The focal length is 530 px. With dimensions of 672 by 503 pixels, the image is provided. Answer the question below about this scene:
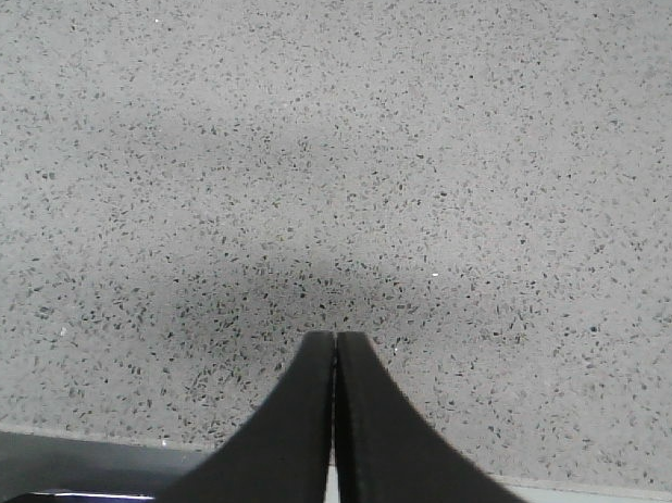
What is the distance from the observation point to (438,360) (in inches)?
9.64

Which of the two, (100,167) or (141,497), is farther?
(100,167)

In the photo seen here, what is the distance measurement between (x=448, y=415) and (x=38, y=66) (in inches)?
10.84

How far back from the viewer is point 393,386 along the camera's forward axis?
90 millimetres

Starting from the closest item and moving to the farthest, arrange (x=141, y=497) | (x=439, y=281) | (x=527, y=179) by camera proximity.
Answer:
1. (x=141, y=497)
2. (x=439, y=281)
3. (x=527, y=179)

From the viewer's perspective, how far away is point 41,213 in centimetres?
26.1

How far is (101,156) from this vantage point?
272 mm

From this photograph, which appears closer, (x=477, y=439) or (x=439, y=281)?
(x=477, y=439)

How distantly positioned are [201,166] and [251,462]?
0.736 feet

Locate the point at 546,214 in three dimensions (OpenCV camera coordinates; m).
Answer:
(0.107, -0.019, 0.273)

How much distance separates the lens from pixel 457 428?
9.27 inches

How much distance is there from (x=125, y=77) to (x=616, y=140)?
266 mm

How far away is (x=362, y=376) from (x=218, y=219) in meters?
0.19

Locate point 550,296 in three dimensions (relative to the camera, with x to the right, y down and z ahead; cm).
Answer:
(10.3, 2.1, 25.8)

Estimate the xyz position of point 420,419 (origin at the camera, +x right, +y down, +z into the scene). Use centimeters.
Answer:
(1.2, 2.5, 8.0)

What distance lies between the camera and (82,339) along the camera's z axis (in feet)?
0.79

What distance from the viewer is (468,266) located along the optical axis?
26.1 cm

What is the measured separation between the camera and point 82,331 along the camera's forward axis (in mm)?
243

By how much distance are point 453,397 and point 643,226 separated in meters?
0.13

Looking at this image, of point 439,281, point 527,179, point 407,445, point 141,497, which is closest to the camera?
point 407,445

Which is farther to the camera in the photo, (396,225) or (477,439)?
(396,225)

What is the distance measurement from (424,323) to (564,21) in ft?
0.66

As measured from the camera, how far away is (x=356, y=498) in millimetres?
62
